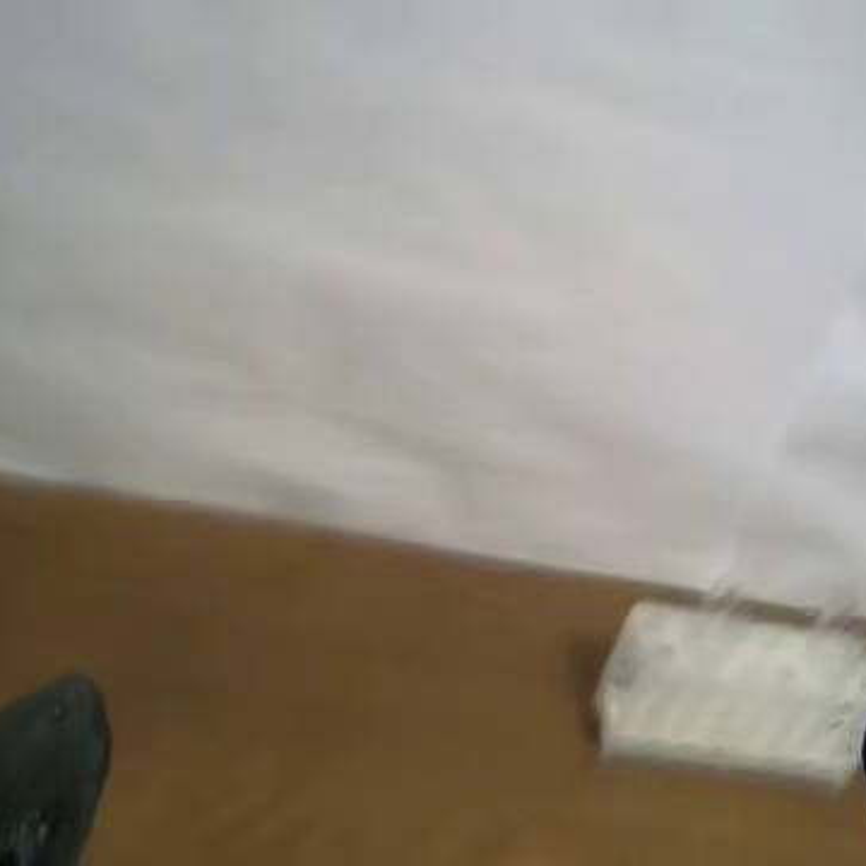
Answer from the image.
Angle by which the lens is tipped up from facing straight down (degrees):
58°
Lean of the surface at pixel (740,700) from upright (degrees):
2°
